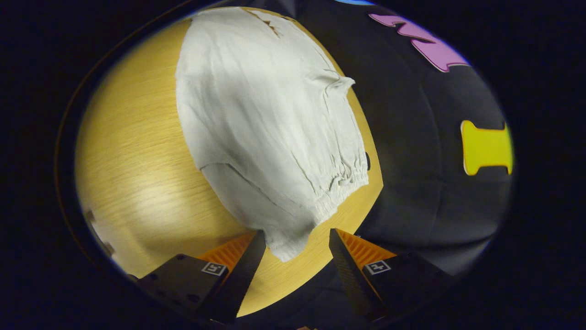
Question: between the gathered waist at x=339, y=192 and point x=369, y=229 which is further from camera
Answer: point x=369, y=229

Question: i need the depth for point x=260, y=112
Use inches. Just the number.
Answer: 5.8

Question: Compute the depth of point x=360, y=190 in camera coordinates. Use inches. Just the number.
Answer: 11.8

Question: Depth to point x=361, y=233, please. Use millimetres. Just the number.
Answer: 505

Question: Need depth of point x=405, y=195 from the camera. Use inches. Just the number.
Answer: 15.4

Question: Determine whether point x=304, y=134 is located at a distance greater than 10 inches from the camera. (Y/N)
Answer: N

